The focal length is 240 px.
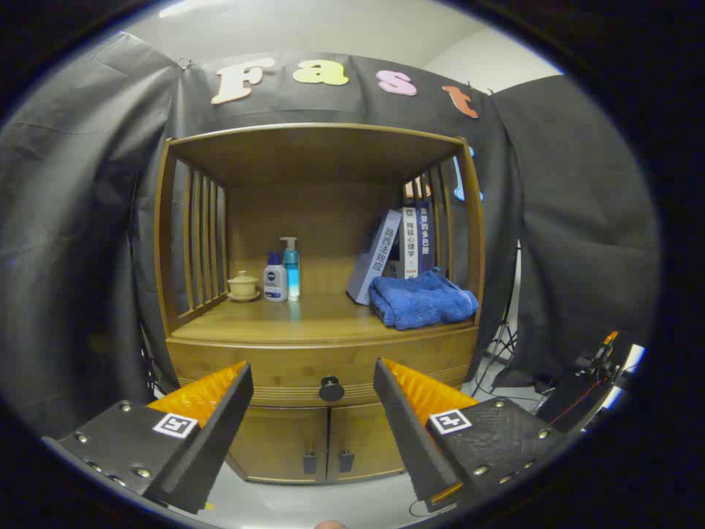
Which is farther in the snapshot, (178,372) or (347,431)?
(347,431)

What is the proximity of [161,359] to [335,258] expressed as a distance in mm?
746

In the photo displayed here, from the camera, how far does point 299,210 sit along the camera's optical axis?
666mm

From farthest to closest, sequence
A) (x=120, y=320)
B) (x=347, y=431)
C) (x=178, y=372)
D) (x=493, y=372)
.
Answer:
1. (x=493, y=372)
2. (x=120, y=320)
3. (x=347, y=431)
4. (x=178, y=372)

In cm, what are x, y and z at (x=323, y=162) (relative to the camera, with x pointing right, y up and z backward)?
(-5.8, 26.6, -50.0)

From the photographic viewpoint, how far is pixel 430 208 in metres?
0.542

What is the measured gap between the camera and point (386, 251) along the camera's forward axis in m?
0.545

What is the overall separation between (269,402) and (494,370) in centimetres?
143.8

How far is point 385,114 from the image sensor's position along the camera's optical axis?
76.5 centimetres

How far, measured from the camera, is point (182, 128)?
23.55 inches

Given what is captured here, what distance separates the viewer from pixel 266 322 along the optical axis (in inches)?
16.02

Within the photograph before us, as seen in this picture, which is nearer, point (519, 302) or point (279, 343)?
point (279, 343)

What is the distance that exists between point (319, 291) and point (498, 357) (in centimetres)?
130.0

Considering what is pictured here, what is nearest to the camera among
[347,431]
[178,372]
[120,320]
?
[178,372]

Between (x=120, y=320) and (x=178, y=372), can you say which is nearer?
(x=178, y=372)

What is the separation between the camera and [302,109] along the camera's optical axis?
702 mm

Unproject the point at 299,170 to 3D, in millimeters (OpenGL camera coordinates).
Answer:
(-123, 267, -542)

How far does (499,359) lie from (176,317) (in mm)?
1643

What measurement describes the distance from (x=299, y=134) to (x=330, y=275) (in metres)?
0.452

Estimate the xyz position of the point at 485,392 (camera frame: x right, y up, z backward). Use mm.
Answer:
(785, -791, -1008)

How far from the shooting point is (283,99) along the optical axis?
0.684m

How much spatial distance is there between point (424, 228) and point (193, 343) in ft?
1.786

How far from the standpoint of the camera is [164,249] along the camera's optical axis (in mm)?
301
